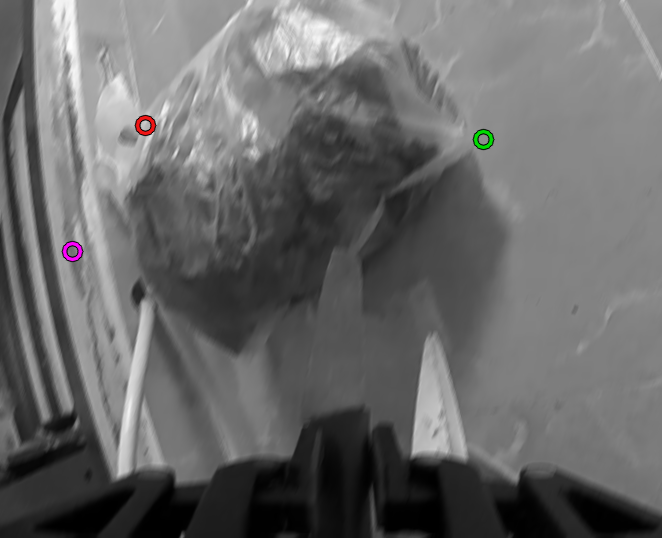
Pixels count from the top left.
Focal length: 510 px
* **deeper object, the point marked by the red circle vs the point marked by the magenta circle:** The point marked by the magenta circle.
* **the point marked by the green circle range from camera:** 35.6 cm.
